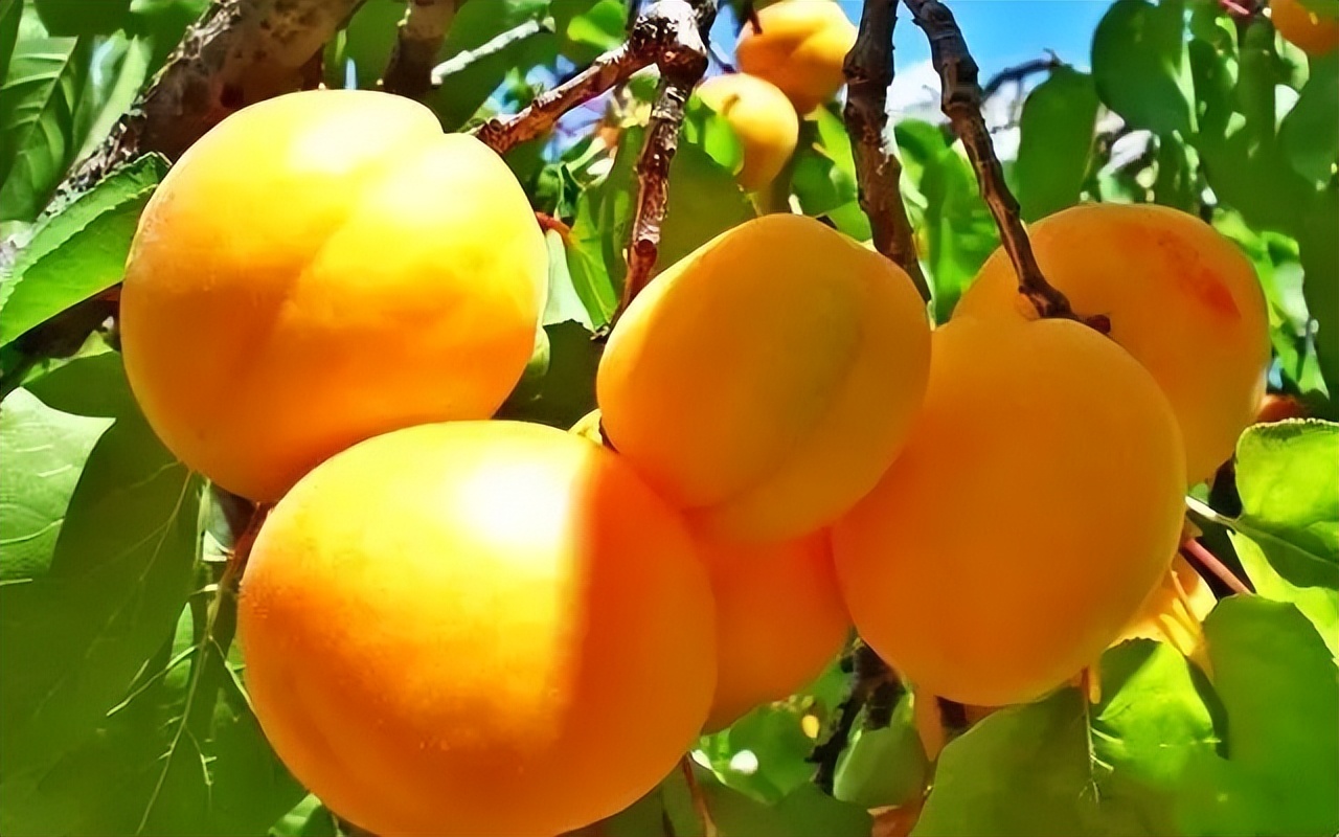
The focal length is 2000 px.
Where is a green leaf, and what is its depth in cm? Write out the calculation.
Pixel: (1079, 755)
Edge pixels: (914, 831), (1204, 707)
Span in the image = √((1204 − 914)² + (831 − 707)²) = 315 px
True span ≈ 4.1 cm
Depth = focal length × true span / span in the image = 2000 × 4.1 / 315 = 26.0 cm
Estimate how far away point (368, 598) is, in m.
0.209
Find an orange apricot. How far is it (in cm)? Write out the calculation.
Pixel: (476, 631)
Edge pixels: (239, 615), (712, 647)
Span in the image = √((712 − 239)² + (647 − 615)²) = 474 px
True span ≈ 5.0 cm
Depth = focal length × true span / span in the image = 2000 × 5.0 / 474 = 21.1 cm
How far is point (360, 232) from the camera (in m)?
0.227
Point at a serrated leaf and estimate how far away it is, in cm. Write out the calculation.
Pixel: (1056, 142)
Edge pixels: (1034, 220), (1071, 70)
Span in the image = √((1071 − 1034)² + (220 − 70)²) = 154 px
True span ≈ 3.0 cm
Depth = focal length × true span / span in the image = 2000 × 3.0 / 154 = 39.0 cm
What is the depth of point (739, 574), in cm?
23.5
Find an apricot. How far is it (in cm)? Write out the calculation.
Pixel: (325, 285)
Edge pixels: (133, 381), (522, 191)
Span in the image = √((522 − 133)² + (381 − 191)²) = 433 px
True span ≈ 4.9 cm
Depth = focal length × true span / span in the image = 2000 × 4.9 / 433 = 22.6 cm
